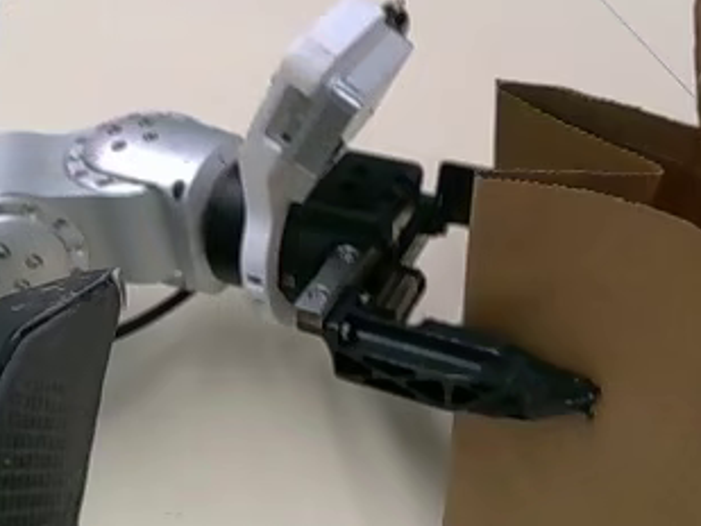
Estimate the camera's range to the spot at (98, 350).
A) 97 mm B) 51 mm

A) 97 mm

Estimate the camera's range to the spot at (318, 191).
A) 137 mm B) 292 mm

B) 292 mm

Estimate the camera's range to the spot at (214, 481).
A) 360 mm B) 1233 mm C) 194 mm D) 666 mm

A) 360 mm

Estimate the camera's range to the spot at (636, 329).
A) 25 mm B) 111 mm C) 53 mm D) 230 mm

D) 230 mm

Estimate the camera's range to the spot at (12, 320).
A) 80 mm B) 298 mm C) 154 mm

A) 80 mm

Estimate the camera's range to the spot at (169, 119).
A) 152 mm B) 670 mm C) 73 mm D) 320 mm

D) 320 mm

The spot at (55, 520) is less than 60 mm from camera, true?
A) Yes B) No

B) No

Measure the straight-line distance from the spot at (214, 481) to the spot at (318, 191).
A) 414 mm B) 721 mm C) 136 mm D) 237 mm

C) 136 mm

